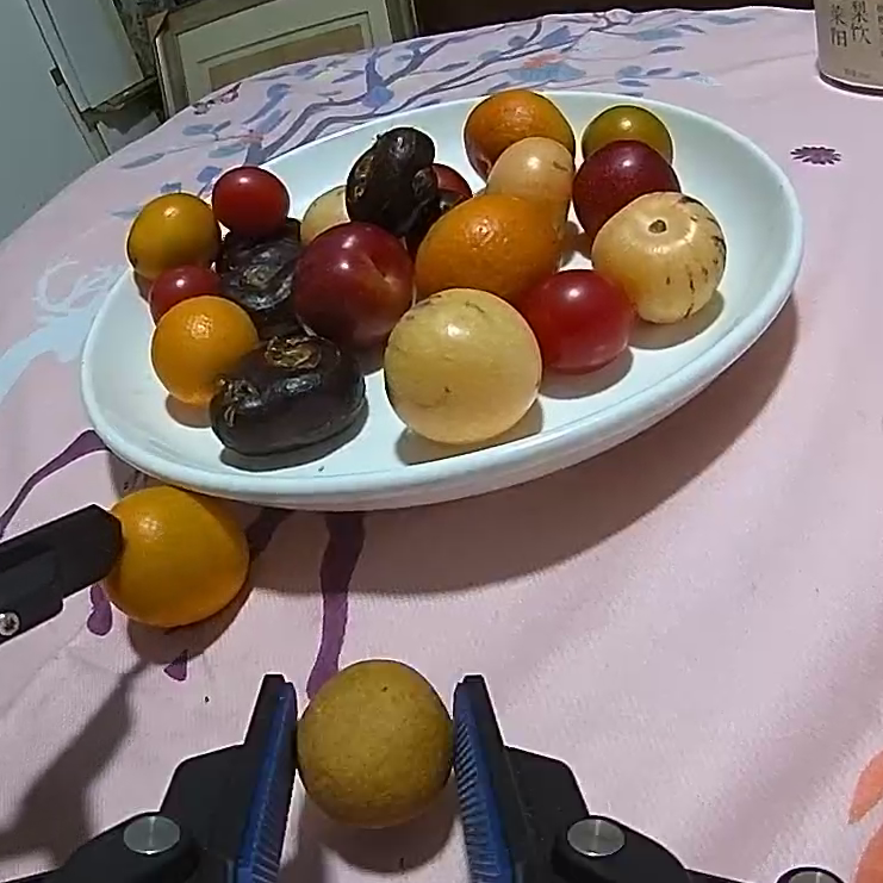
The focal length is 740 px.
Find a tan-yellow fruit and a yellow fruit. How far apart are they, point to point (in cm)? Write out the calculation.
Tan-yellow fruit: pixel (374, 731), depth ≈ 11.0 cm
Yellow fruit: pixel (182, 547), depth ≈ 17.6 cm
Gap across the image ≈ 5.4 cm
Depth gap = 17.6 − 11.0 = 6.6 cm
Straight-line distance = √(gap across the image² + depth gap²) = √(5.4² + 6.6²) = 8.5 cm
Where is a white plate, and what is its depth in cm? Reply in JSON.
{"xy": [626, 408], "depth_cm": 14.9}
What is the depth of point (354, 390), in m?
0.206
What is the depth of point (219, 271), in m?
0.275
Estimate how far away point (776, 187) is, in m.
0.195
